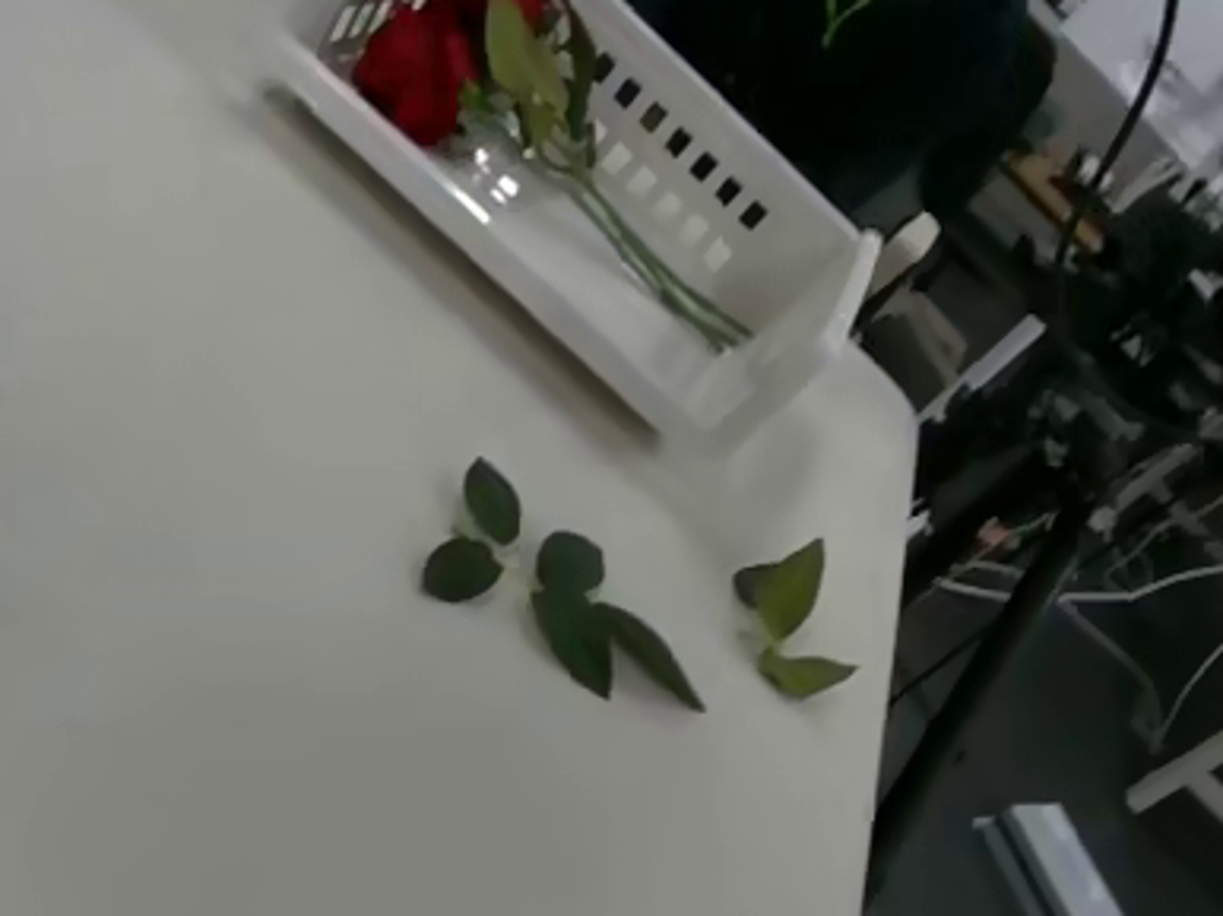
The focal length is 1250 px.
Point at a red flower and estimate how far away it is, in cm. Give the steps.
Position in the image: (416, 68)
Edges: (381, 26), (457, 103)
Apparent size = √((457 - 381)² + (103 - 26)²) = 108 px
True size ≈ 6.1 cm
Depth = focal length · true size / apparent size = 1250 · 6.1 / 108 = 70.6 cm
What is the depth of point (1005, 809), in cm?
239.3
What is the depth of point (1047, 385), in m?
1.136
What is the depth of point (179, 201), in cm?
58.4
